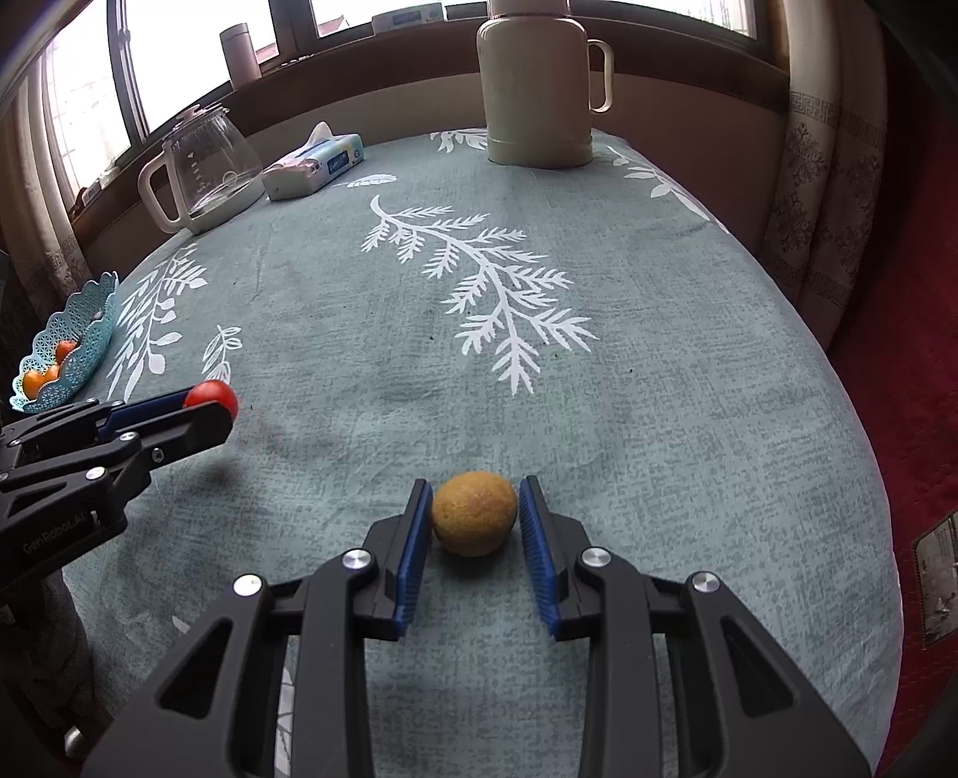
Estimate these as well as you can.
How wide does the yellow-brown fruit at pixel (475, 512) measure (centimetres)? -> 2.6 cm
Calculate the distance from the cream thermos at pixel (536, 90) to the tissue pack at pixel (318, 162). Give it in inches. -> 11.0 in
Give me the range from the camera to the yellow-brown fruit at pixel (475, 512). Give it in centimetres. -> 10.3 cm
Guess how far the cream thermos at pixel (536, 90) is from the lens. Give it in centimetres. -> 27.3 cm
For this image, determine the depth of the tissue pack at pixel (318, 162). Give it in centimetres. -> 36.8 cm
